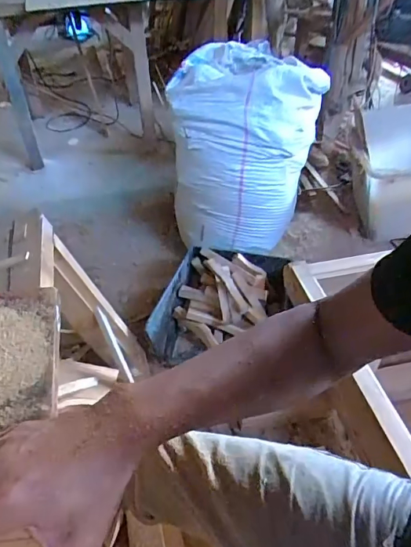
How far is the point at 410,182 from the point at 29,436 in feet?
4.93

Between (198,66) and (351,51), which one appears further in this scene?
(351,51)

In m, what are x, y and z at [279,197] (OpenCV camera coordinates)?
(0.254, -0.260, 1.504)

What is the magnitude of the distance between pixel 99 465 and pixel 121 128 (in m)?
2.31

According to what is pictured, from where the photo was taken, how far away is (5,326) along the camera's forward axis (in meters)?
0.48

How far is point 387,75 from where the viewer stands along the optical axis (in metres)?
2.33

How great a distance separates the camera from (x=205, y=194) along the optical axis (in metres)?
1.45

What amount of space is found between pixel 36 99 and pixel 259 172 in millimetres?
1522

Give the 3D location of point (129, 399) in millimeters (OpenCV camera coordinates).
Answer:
(-60, 101, 350)

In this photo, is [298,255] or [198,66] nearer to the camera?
[198,66]

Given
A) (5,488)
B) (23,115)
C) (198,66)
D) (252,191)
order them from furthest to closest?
(23,115)
(252,191)
(198,66)
(5,488)

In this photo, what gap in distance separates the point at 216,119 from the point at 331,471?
40.29 inches

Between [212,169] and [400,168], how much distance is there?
885mm

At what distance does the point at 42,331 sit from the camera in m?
0.47

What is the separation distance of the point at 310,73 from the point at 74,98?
1.70m

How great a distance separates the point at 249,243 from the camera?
1.62 metres

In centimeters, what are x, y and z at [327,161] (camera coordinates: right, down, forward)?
(54.5, -50.3, 196.0)

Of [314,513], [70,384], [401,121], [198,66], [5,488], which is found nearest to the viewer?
[5,488]

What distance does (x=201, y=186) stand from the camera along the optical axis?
1426mm

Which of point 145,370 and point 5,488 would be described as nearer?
point 5,488

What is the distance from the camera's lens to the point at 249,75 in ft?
4.02

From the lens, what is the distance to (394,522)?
0.50m

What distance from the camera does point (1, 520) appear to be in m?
0.28
